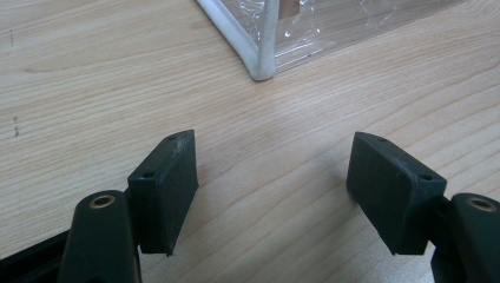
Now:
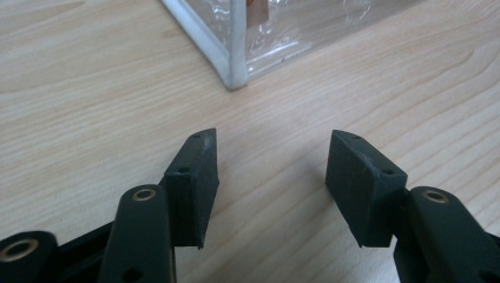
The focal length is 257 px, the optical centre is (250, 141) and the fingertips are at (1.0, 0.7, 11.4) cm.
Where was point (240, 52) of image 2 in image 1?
[270, 42]
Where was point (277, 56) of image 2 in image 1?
[304, 51]
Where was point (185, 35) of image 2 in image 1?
[213, 27]
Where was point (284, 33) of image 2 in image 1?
[312, 30]
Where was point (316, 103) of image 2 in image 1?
[342, 98]
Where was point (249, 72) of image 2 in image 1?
[276, 64]
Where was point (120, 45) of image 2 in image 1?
[150, 33]
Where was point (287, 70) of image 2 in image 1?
[313, 65]
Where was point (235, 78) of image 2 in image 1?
[262, 69]
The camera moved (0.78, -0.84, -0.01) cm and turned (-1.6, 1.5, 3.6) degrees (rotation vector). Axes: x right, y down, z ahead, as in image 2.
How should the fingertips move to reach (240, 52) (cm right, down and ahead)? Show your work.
Match in image 1: (270, 42)
Lens distortion: small
Without the rotation = (270, 42) rotated by (1.6, -1.5, -3.6) degrees = (257, 33)
Parallax in y = 33 - 52 = -19 px
Pixels from centre = 33 - 141 = -108 px
Depth = (focal length * move down - pixels from centre * move ahead) / parallax = (257 * (-0.84) - (-108) * (-0.01)) / (-19) = (-215.88 - 1.08) / (-19) = -216.96 / (-19) = 11.4 cm
Right of the camera = (x - centre x) * depth / focal length = (240 - 250) * 11.4 / 257 = -0.4 cm
Down from the camera = (y - centre y) * depth / focal length = (52 - 141) * 11.4 / 257 = -3.9 cm
Offset = (right, down, depth) - fingertips = (-0.4, -3.9, 11.4) - (1.0, 0.7, 11.4) = (-1.4, -4.6, 0.0) cm
Would the fingertips close on that exact spot? no
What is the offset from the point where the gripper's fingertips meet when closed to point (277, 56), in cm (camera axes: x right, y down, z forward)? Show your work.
Match in image 1: (304, 51)
Lens distortion: small
Without the rotation = (304, 51) rotated by (1.6, -1.5, -3.6) degrees = (292, 40)
Parallax in y = 40 - 56 = -16 px
Pixels from centre = 40 - 141 = -101 px
Depth = (focal length * move down - pixels from centre * move ahead) / parallax = (257 * (-0.84) - (-101) * (-0.01)) / (-16) = (-215.88 - 1.01) / (-16) = -216.89 / (-16) = 13.6 cm
Right of the camera = (x - centre x) * depth / focal length = (277 - 250) * 13.6 / 257 = 1.4 cm
Down from the camera = (y - centre y) * depth / focal length = (56 - 141) * 13.6 / 257 = -4.5 cm
Offset = (right, down, depth) - fingertips = (1.4, -4.5, 13.6) - (1.0, 0.7, 11.4) = (0.4, -5.2, 2.2) cm
Would the fingertips close on that exact spot? no
